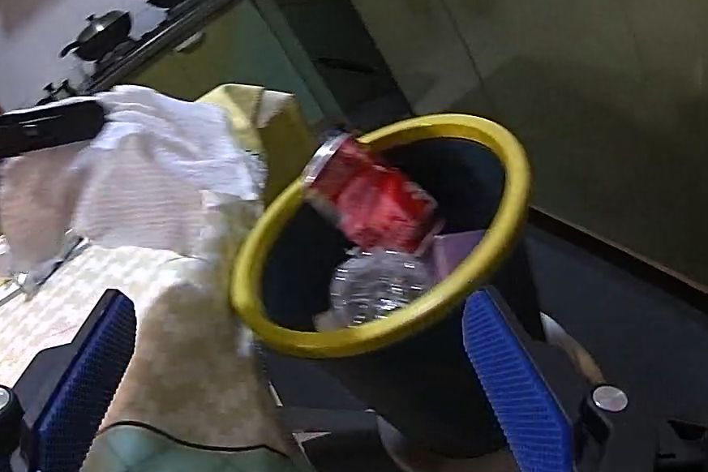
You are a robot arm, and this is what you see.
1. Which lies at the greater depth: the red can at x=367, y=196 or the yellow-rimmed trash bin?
the red can
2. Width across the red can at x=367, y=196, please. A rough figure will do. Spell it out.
sixty-six millimetres
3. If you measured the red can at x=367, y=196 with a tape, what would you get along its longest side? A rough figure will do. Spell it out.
one hundred fourteen millimetres
